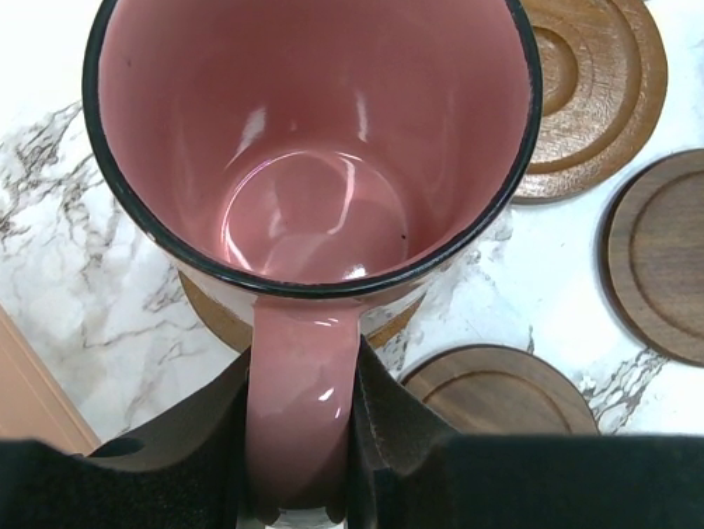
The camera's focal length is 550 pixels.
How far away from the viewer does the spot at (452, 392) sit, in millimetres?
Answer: 222 millimetres
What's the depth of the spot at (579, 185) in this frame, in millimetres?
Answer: 228 millimetres
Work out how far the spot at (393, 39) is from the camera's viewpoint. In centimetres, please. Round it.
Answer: 13 centimetres
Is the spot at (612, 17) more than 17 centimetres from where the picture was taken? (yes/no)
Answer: yes
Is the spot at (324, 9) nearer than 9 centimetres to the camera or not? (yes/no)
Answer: no
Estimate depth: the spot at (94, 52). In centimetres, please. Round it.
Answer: 10 centimetres
